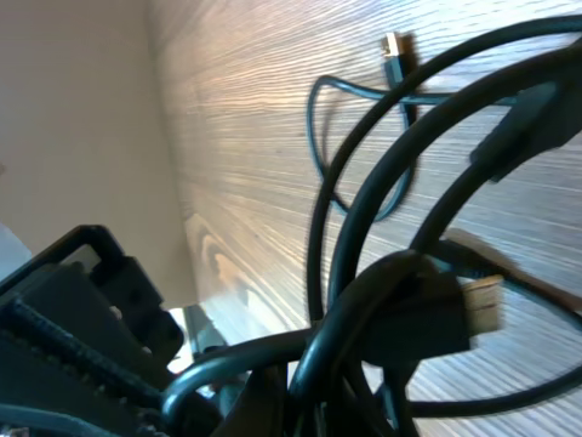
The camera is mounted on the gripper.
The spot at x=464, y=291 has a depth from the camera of 0.079 metres.
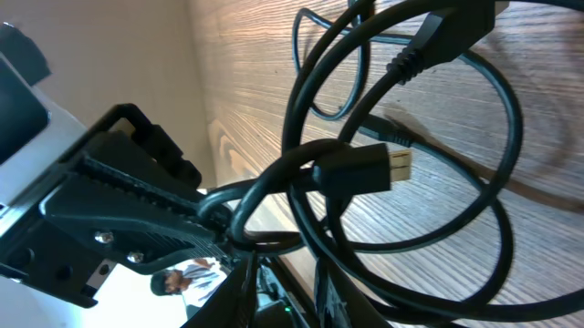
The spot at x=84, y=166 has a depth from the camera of 0.134 metres.
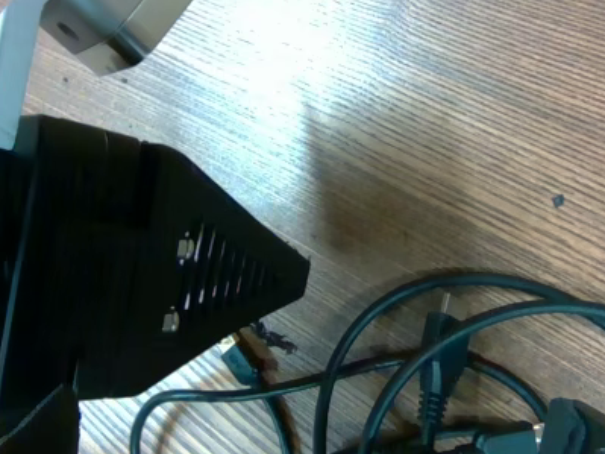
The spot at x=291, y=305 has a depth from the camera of 0.240 metres.
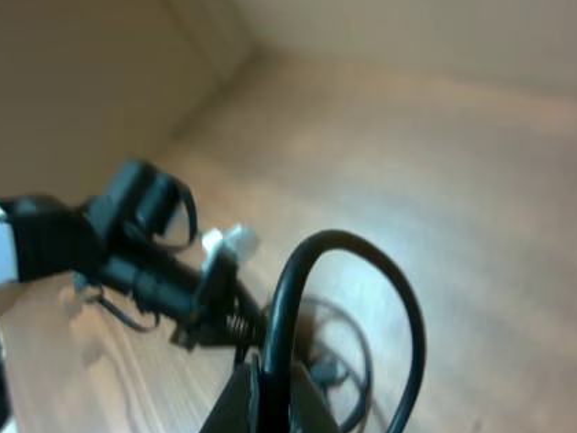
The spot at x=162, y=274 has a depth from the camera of 0.411 metres.
